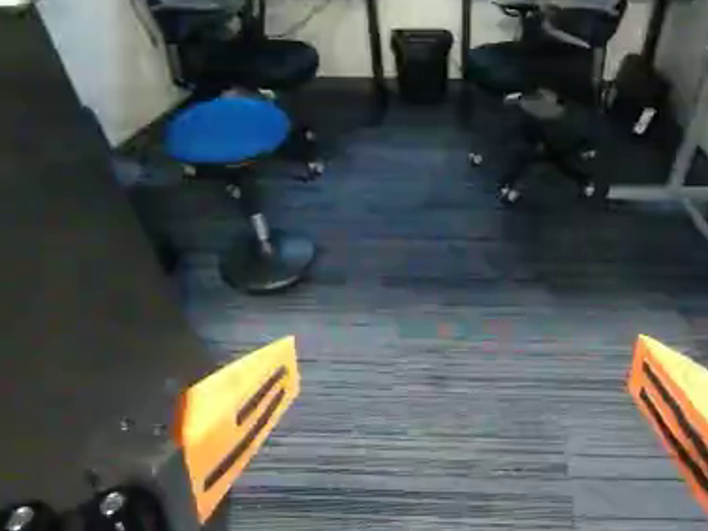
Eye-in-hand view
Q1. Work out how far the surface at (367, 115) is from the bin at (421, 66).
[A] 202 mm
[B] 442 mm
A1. B

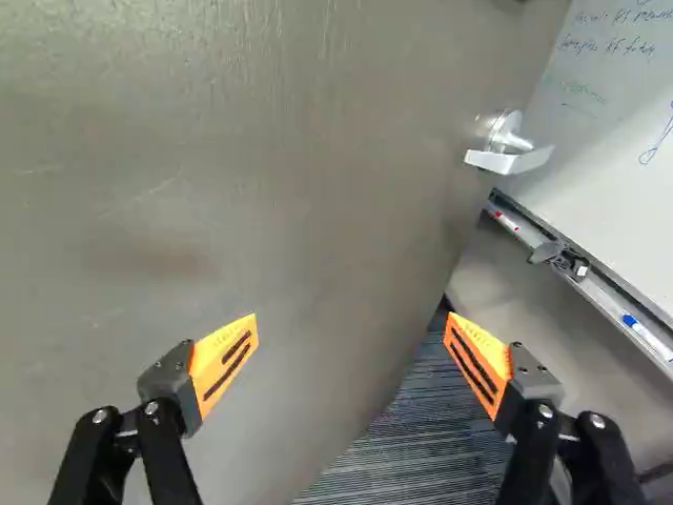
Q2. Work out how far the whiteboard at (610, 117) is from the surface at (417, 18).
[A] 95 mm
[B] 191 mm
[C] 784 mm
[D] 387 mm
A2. C

